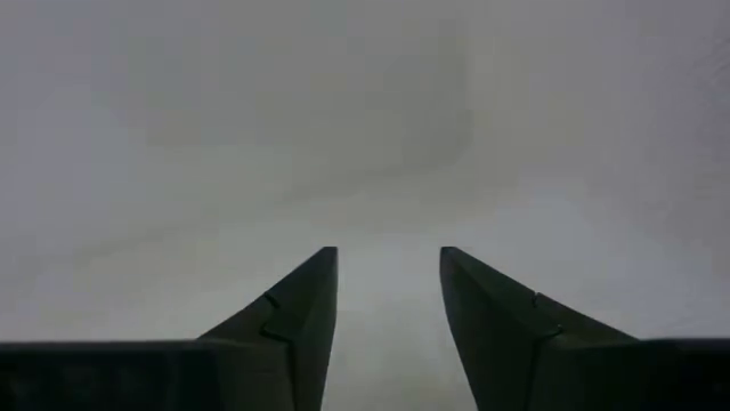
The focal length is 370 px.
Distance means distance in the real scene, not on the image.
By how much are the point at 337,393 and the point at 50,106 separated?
25.9cm

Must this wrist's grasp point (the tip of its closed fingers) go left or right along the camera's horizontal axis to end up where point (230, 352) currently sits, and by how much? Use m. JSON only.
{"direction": "left", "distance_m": 0.024}

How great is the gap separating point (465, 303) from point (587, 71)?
191 millimetres

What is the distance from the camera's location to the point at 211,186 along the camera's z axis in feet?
0.693

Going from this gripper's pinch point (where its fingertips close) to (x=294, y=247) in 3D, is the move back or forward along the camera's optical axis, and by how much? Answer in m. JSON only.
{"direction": "forward", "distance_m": 0.131}

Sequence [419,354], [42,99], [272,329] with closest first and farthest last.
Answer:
1. [272,329]
2. [42,99]
3. [419,354]

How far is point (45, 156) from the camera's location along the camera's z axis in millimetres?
184

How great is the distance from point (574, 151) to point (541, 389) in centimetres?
20.5

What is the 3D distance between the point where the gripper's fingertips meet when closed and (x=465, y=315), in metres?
0.026

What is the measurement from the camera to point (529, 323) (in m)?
0.064

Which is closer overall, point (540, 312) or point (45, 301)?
point (540, 312)

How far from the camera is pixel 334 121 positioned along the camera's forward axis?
0.219 m

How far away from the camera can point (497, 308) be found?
2.87 inches

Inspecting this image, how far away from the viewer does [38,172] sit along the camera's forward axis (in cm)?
18.6

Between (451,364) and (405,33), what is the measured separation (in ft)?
0.767

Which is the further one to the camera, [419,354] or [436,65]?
[419,354]

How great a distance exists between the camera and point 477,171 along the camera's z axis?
0.252 metres

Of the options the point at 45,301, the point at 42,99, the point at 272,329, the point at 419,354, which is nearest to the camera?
the point at 272,329

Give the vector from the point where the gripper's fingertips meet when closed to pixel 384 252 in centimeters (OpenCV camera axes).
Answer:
(0.4, 1.3, 15.0)

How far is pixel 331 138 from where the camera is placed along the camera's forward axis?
0.219 metres

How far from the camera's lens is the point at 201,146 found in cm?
20.2

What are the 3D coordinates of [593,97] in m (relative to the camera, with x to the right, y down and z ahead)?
(0.133, -0.063, 0.214)

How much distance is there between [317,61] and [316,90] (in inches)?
0.63

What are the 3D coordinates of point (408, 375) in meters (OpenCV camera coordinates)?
(0.035, 0.133, 0.294)

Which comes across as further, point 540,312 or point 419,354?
point 419,354

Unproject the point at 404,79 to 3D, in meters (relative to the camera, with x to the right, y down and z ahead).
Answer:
(0.023, -0.075, 0.219)

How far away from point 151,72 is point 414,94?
14.2cm
